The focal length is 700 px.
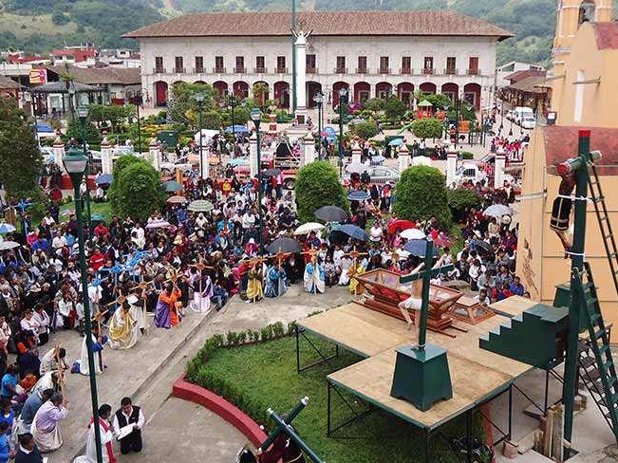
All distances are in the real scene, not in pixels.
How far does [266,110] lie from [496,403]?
52.6 metres

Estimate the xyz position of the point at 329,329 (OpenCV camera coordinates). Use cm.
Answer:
(34, 159, 1131)

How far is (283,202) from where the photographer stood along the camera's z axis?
24718mm

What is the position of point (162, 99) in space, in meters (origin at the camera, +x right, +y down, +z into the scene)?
(-15.10, -13.69, 72.47)

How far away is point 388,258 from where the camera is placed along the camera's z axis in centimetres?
1678

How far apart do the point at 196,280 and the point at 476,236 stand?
7779 mm

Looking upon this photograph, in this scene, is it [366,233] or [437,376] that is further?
[366,233]

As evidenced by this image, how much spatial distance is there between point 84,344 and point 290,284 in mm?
5978

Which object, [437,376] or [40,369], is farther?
[40,369]

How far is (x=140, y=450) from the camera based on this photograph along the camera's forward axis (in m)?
10.3

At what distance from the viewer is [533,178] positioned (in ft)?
48.7

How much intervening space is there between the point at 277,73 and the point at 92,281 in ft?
185

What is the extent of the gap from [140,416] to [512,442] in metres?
5.36

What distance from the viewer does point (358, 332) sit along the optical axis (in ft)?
36.8

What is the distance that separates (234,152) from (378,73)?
3404 cm

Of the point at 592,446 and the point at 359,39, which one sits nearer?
the point at 592,446

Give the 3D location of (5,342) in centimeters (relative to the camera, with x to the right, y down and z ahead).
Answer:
(-511, 188, 1186)

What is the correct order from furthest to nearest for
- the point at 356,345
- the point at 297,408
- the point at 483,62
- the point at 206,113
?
the point at 483,62
the point at 206,113
the point at 356,345
the point at 297,408

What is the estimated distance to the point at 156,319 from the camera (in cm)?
1458

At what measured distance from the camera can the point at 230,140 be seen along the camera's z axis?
41443 millimetres

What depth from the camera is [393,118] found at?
184 ft

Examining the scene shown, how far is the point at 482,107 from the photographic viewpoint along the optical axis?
66.5 meters

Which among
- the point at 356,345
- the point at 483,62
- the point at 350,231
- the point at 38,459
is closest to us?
the point at 38,459
